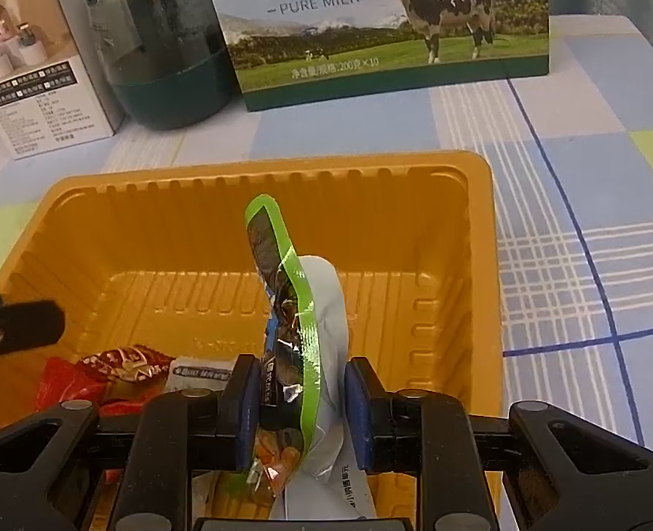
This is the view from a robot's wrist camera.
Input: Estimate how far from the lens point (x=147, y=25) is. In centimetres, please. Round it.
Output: 40 centimetres
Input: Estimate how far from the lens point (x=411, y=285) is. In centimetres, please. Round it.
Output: 30 centimetres
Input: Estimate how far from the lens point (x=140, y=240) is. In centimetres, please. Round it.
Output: 33 centimetres
